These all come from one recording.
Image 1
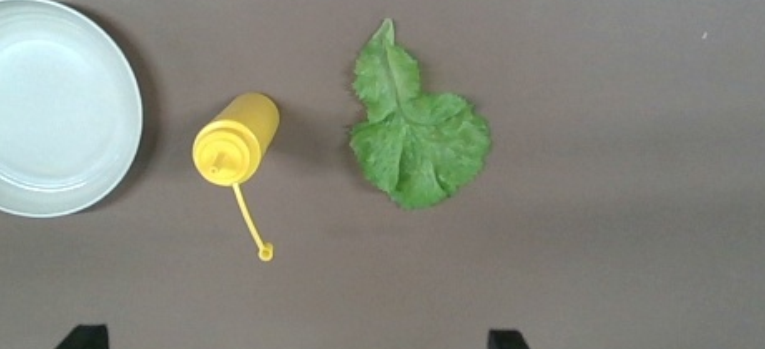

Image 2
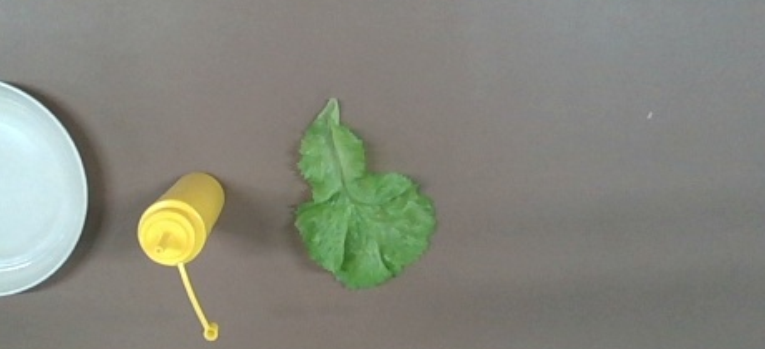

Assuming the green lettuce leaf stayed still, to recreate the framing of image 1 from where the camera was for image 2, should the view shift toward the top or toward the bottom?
Toward the bottom.
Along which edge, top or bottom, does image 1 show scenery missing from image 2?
Bottom.
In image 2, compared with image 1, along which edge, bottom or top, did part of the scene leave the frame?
Bottom.
